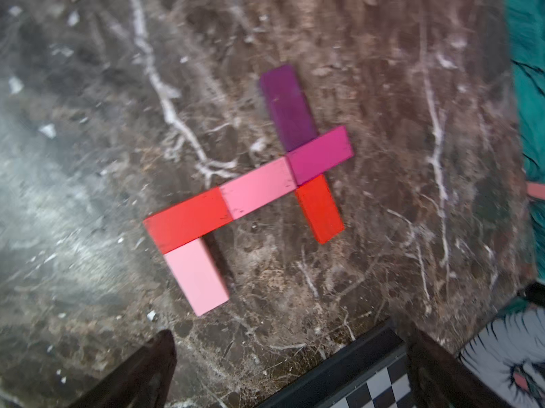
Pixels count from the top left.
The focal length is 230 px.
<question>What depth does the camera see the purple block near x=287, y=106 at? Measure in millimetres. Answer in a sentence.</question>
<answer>The purple block near x=287, y=106 appears at a camera distance of 193 millimetres.</answer>
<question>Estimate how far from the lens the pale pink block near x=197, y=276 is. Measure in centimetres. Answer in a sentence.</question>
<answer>The pale pink block near x=197, y=276 sits 19.8 centimetres from the camera.</answer>
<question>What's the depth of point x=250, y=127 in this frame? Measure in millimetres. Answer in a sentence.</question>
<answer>Along the camera's viewing axis, point x=250, y=127 is 202 millimetres out.</answer>
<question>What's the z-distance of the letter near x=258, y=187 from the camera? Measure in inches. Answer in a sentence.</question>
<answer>Relative to the camera, the letter near x=258, y=187 sits at a depth of 7.8 inches.</answer>
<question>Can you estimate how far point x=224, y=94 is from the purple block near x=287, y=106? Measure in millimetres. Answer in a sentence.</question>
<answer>The vector from the purple block near x=287, y=106 to point x=224, y=94 has a length of 52 millimetres.</answer>
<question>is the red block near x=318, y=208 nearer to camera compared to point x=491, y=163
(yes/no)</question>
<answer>yes</answer>
